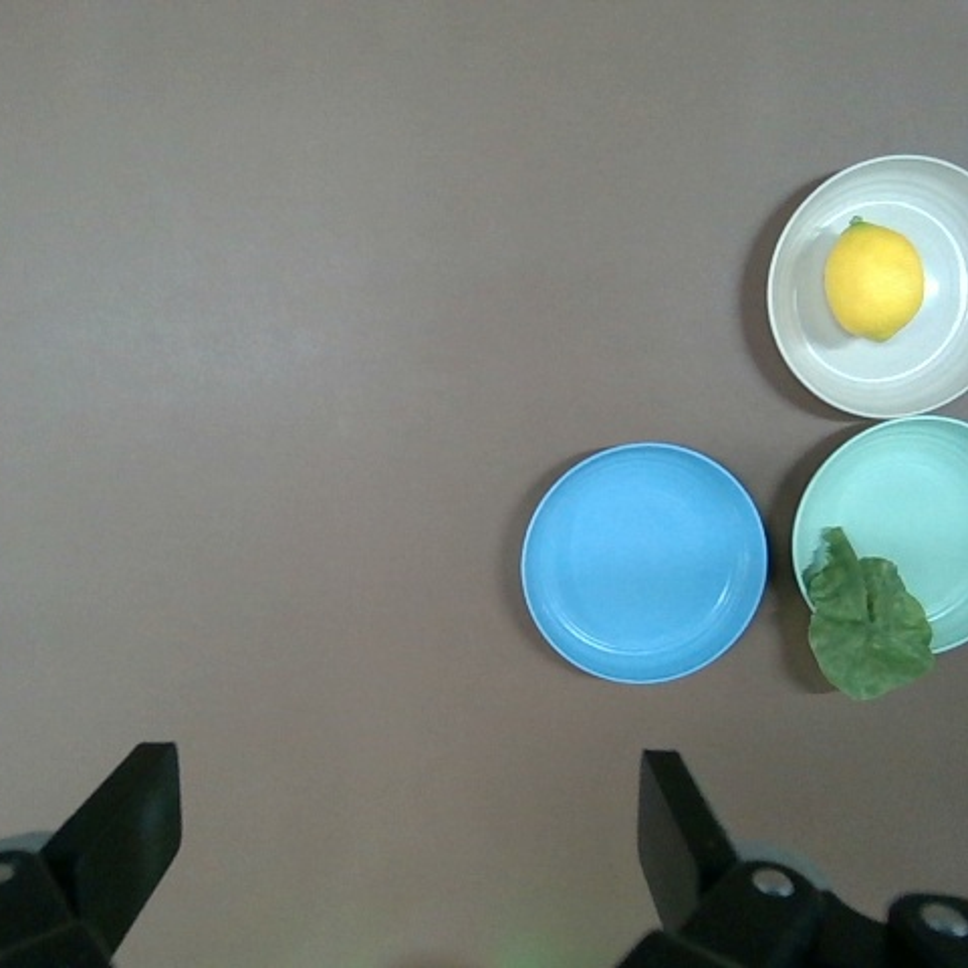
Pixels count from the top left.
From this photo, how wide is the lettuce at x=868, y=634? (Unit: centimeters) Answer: 8.9 centimeters
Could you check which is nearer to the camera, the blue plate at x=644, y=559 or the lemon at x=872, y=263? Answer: the lemon
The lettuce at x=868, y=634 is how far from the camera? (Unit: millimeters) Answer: 625 millimeters
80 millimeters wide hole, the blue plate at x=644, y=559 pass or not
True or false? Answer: false
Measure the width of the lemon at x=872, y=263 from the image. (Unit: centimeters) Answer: 6.8 centimeters
